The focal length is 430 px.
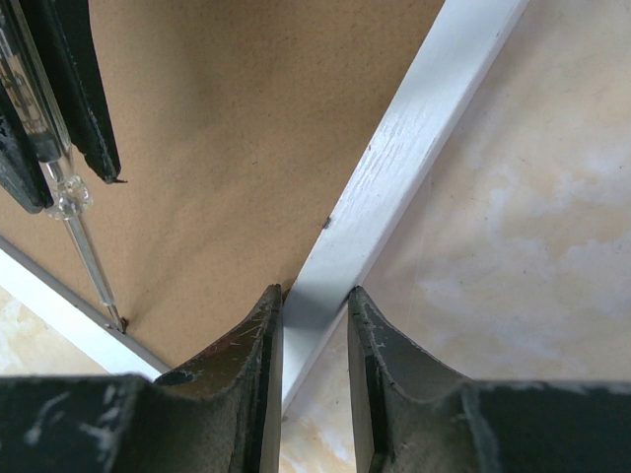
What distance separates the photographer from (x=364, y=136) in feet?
0.433

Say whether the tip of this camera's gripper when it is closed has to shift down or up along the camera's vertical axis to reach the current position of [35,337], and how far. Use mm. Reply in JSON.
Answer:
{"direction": "down", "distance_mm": 34}

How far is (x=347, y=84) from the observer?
5.16 inches

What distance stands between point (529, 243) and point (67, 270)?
0.188 metres

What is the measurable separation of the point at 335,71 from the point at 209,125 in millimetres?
49

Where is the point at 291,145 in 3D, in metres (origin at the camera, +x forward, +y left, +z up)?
(0.141, 0.008, 0.030)

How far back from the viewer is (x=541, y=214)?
0.137m

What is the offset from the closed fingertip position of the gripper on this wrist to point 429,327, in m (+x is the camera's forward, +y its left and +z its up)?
(0.008, -0.041, -0.012)

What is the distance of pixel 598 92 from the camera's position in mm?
126

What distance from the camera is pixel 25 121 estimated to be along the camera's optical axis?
0.102m

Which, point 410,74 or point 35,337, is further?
point 35,337

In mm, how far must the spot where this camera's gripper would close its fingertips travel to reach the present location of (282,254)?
20

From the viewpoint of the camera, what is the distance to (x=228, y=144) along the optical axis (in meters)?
0.150

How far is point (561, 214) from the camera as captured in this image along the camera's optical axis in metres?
0.135

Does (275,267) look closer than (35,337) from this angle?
Yes

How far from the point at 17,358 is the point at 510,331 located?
0.258 metres

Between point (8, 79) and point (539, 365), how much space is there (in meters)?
0.174

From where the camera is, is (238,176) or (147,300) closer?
(238,176)

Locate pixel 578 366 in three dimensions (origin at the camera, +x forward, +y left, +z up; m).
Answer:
(0.140, -0.089, -0.044)

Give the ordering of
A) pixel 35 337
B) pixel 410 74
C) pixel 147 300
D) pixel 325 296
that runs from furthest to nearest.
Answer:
1. pixel 35 337
2. pixel 147 300
3. pixel 325 296
4. pixel 410 74

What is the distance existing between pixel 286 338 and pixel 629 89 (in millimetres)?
134

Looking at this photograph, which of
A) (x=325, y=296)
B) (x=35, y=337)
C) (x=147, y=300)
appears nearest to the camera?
(x=325, y=296)

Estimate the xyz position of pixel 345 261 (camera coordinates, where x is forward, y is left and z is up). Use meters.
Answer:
(0.137, -0.010, -0.008)

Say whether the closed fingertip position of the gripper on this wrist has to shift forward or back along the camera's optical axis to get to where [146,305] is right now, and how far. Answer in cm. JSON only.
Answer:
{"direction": "forward", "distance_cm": 2.8}

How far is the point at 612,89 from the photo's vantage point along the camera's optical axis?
0.124 metres

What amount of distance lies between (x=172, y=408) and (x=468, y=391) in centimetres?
2.8

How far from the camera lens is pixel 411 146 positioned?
0.406ft
